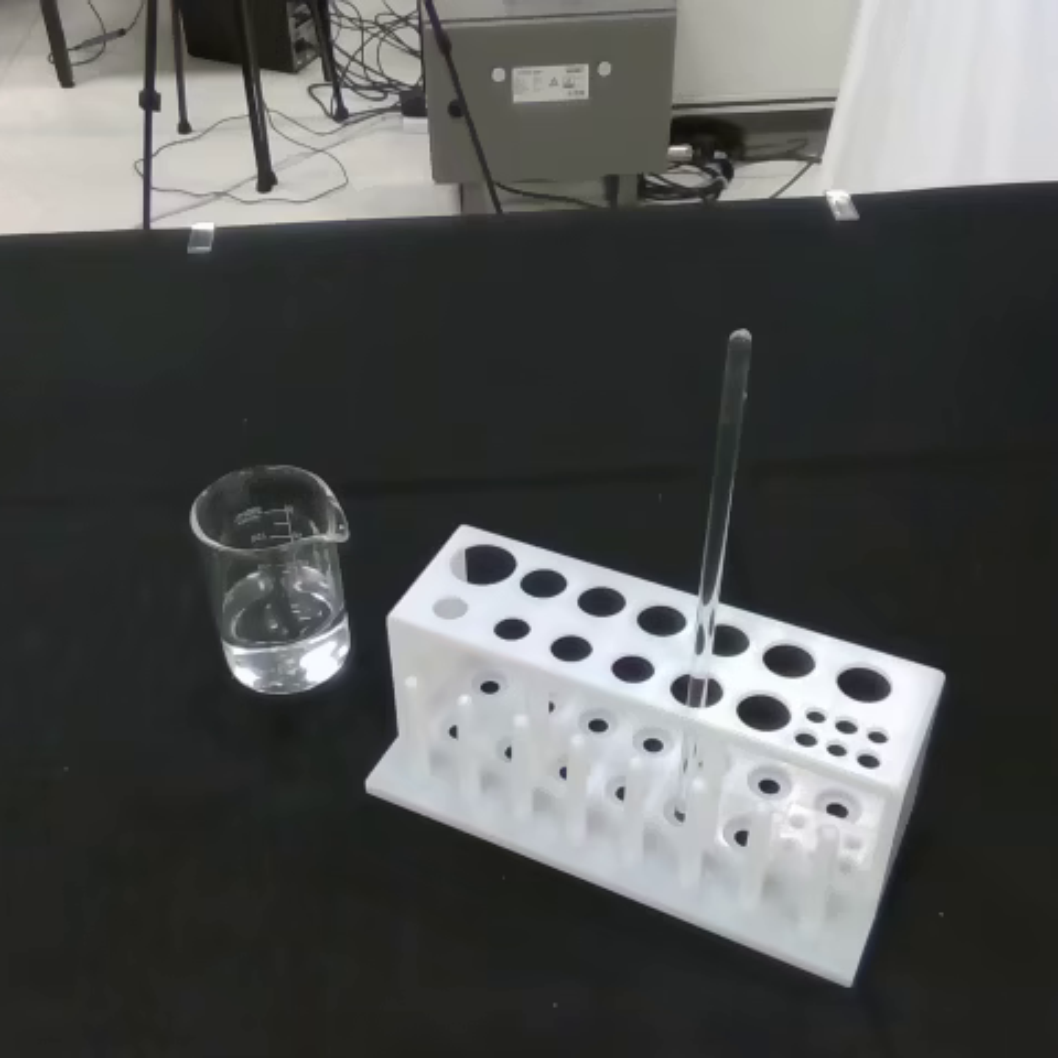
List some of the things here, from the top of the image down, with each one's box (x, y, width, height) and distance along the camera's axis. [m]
black tripod: [139, 0, 209, 229], 2.089 m
gray metal box: [423, 0, 254, 183], 2.462 m
glass beaker: [192, 465, 158, 229], 0.691 m
white test tube rack: [366, 527, 577, 458], 0.586 m

